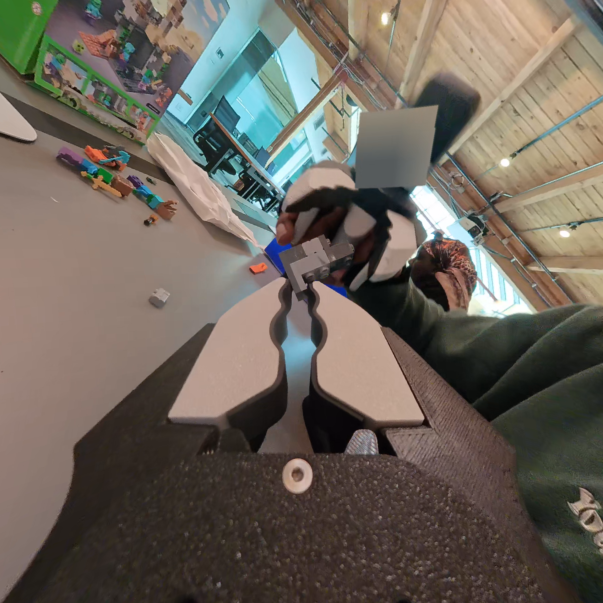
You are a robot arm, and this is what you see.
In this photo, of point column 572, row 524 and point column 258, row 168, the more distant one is point column 258, row 168.
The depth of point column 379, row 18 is 374 cm.
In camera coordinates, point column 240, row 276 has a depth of 42 cm.
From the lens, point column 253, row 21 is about 472 cm away.
